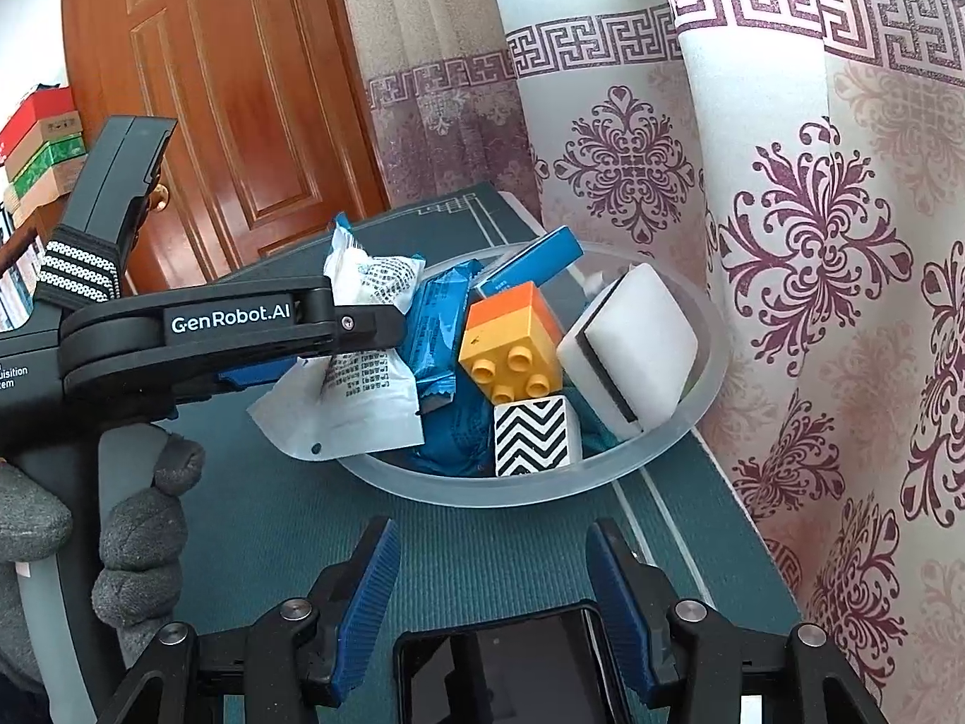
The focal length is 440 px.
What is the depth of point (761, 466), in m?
0.209
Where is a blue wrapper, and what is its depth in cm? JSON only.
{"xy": [439, 335], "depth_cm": 18.2}
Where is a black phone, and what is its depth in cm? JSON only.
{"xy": [517, 710], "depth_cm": 11.5}
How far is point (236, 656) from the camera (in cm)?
6.5
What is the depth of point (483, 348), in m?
0.164
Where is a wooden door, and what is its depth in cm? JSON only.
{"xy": [229, 109], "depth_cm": 67.2}
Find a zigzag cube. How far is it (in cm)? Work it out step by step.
Location: (534, 438)
Opposite edges: (494, 442), (579, 428)
Apparent span = sqrt((579 - 494)^2 + (442 - 428)^2) = 86 px
Physical span ≈ 3.4 cm
Distance = focal length * physical span / apparent span = 440 * 3.4 / 86 = 17.4 cm
